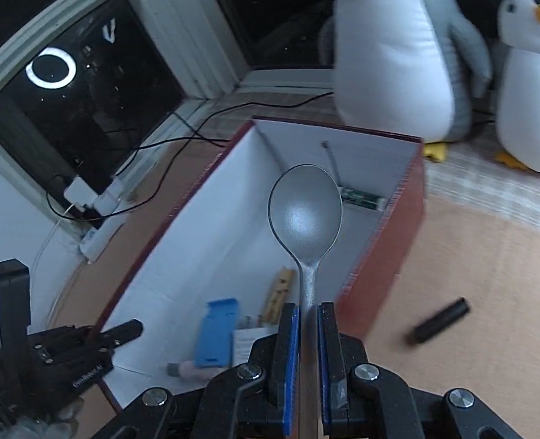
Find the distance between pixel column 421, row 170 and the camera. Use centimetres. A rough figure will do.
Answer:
23
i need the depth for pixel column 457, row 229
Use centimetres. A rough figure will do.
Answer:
26
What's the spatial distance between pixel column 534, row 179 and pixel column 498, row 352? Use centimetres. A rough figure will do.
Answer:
21
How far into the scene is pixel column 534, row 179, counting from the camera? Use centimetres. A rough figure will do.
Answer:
25
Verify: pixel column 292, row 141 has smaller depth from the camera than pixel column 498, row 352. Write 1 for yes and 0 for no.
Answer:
0
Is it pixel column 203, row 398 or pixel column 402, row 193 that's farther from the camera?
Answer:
pixel column 402, row 193
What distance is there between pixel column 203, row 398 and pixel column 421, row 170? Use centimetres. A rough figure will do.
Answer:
23
